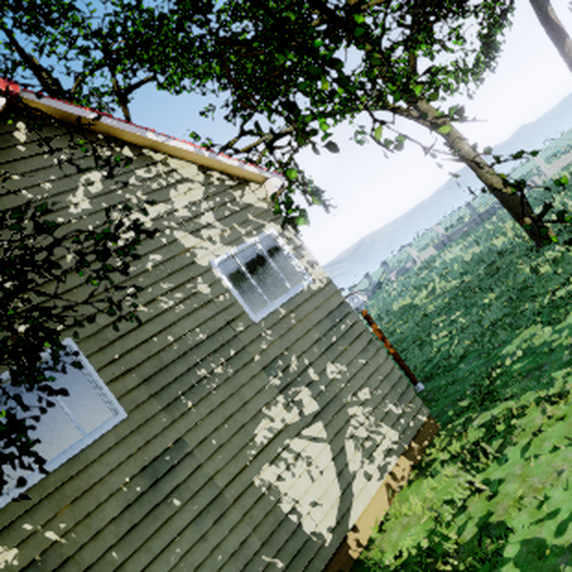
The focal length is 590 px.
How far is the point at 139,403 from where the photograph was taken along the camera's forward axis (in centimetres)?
878

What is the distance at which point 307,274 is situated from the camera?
12216 millimetres

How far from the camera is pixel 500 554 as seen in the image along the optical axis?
7.06 m

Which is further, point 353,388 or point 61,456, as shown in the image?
point 353,388

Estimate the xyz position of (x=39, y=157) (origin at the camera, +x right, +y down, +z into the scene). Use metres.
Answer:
(-3.96, -2.09, 9.75)

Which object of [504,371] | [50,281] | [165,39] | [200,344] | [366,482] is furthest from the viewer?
[165,39]

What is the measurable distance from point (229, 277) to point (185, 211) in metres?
1.49

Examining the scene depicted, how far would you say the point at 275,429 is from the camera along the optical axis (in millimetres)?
9968

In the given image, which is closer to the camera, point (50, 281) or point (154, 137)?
point (50, 281)

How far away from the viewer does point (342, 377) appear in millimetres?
11431

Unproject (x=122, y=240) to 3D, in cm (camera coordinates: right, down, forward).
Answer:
(-268, -76, 993)

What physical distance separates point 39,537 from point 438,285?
1041 inches

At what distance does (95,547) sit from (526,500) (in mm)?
5605

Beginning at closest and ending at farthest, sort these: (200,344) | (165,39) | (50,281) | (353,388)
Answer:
(50,281), (200,344), (353,388), (165,39)

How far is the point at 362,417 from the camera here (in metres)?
11.2

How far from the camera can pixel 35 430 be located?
786 centimetres

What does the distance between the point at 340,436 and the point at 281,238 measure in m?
4.15

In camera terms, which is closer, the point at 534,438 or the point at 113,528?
the point at 113,528

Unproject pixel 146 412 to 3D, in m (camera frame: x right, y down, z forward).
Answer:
(-2.01, 1.84, 8.79)

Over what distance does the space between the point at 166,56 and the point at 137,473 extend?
30.4 metres

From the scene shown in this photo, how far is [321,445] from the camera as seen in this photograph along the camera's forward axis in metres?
10.4

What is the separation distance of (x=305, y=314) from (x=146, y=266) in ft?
10.8

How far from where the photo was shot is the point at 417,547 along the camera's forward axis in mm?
8681
